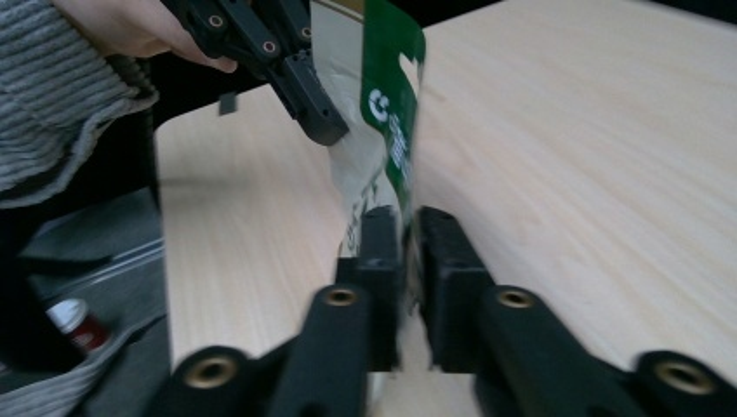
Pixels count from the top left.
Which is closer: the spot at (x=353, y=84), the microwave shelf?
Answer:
Microwave shelf not found.
Estimate the distance from the camera to the sleeve.
Answer:
Approx. 8.3 inches.
